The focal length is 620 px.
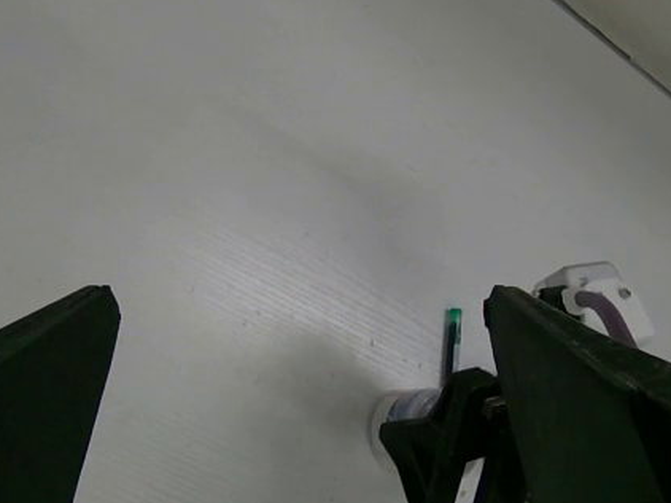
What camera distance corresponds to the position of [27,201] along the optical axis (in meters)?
0.373

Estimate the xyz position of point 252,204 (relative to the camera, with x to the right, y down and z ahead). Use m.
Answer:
(-0.059, -0.033, 0.438)

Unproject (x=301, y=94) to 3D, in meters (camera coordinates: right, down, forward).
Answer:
(-0.026, -0.121, 0.475)

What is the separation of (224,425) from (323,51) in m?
0.293

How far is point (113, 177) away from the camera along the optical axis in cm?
39.9

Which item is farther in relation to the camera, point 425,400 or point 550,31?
point 550,31

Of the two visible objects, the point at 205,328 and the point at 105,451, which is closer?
the point at 105,451

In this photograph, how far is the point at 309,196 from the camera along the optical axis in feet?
1.509

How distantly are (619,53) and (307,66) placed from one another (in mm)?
385

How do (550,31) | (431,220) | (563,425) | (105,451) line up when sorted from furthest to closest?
(550,31), (431,220), (105,451), (563,425)

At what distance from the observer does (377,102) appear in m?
0.506

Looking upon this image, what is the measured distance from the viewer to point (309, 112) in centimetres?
47.5

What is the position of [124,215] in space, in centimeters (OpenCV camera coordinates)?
(-13.6, -2.3, 39.7)

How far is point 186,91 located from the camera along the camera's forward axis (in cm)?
43.3

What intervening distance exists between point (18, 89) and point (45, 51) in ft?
0.107

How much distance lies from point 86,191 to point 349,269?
0.189 m

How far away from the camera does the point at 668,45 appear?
67.1cm

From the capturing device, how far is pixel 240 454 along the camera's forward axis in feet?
1.309

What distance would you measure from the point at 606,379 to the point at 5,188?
14.56 inches

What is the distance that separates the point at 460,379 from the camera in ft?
1.052

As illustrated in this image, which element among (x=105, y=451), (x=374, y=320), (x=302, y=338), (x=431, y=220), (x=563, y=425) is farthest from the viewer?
(x=431, y=220)

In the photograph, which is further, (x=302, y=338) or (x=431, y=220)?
(x=431, y=220)

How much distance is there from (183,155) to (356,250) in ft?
0.472
